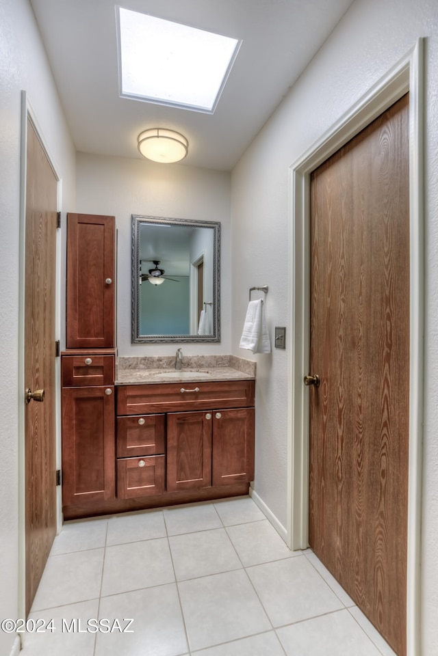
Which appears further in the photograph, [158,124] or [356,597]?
[158,124]

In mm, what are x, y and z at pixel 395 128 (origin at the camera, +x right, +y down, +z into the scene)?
(646, -731, 1190)

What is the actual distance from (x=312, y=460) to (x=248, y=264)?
4.50 feet

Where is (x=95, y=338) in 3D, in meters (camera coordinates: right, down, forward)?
(-0.79, 0.07, 2.09)

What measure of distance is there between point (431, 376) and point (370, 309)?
0.40 m

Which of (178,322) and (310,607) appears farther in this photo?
(178,322)

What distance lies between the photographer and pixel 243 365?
2453mm

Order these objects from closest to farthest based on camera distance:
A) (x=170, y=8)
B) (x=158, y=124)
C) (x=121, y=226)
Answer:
(x=170, y=8) < (x=158, y=124) < (x=121, y=226)

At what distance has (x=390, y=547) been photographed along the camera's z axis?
1216 millimetres

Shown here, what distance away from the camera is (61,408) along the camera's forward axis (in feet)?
6.39

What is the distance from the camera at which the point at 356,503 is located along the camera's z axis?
139 centimetres

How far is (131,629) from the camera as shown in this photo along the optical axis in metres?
1.29

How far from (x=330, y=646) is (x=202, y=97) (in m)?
2.69

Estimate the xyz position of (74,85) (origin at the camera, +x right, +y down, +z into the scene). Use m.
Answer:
(-0.79, -1.33, 1.78)

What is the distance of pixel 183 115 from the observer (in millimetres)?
2018

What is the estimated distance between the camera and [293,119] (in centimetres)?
176

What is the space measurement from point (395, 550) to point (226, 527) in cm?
103

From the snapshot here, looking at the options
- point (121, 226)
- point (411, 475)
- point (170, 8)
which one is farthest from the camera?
point (121, 226)

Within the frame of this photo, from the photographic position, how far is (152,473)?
210cm

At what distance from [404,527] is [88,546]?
1.57 m

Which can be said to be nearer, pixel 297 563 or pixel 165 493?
pixel 297 563

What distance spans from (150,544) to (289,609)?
0.79m

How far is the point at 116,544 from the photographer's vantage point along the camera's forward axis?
5.84 feet
